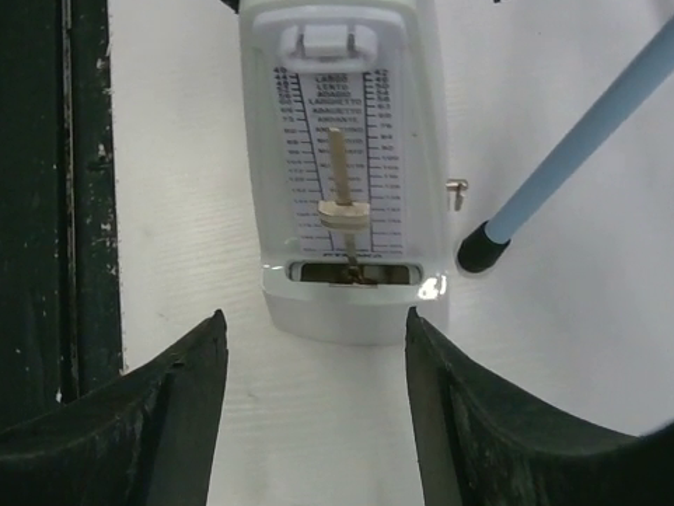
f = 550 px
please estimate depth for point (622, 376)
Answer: Point (622, 376) sits 272 mm from the camera.
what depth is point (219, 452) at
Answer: The photo places point (219, 452) at a depth of 279 mm.
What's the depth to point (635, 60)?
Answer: Seen from the camera, point (635, 60) lies at a depth of 192 mm.
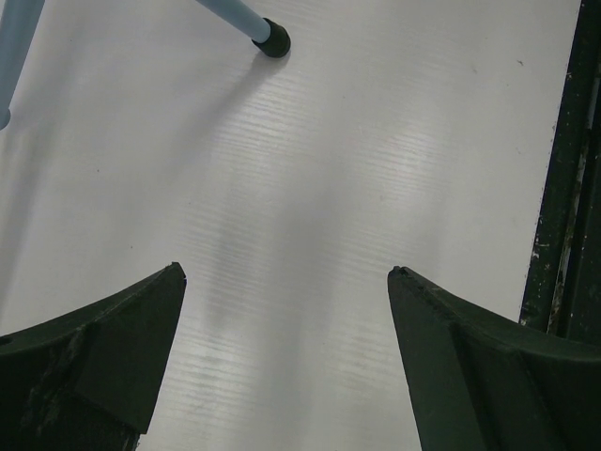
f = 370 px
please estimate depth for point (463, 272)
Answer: Point (463, 272) sits 252 mm from the camera.
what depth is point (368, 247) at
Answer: The photo places point (368, 247) at a depth of 248 mm.
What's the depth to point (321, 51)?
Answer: Seen from the camera, point (321, 51) lies at a depth of 256 mm.
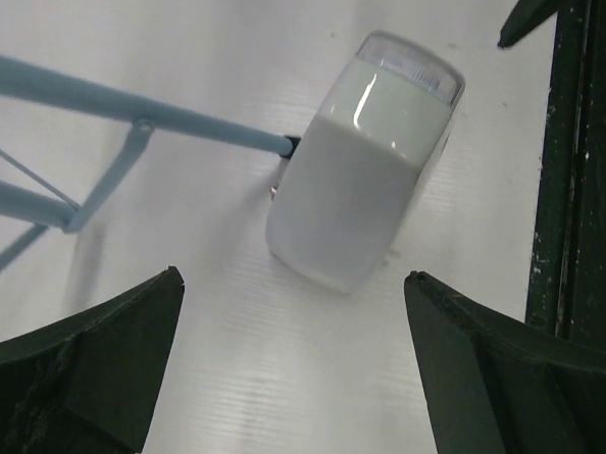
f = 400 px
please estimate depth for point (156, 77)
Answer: Point (156, 77) sits 340 mm from the camera.
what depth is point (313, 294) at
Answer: The photo places point (313, 294) at a depth of 312 mm.
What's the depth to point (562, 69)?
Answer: Seen from the camera, point (562, 69) lies at a depth of 341 mm.
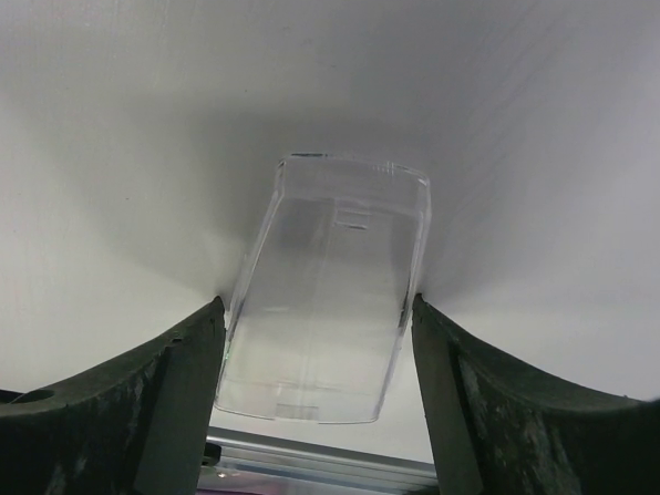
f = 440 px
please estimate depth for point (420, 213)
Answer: Point (420, 213) sits 113 mm from the camera.
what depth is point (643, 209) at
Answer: The photo places point (643, 209) at a depth of 110 mm.
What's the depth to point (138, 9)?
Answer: Seen from the camera, point (138, 9) lies at a depth of 76 mm.
